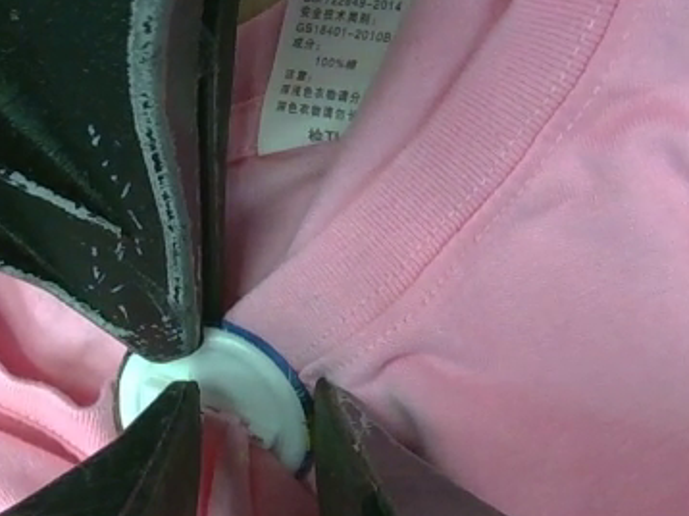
Question: Tell me the distance from the viewpoint to the white size label seen at column 357, row 35. I need it in m.
Answer: 0.131

Question: At what distance from the camera does the brooch seen at column 226, row 387 appear, in m?
Answer: 0.145

Question: What depth does the camera see the point at column 647, row 241 at, in m?
Answer: 0.128

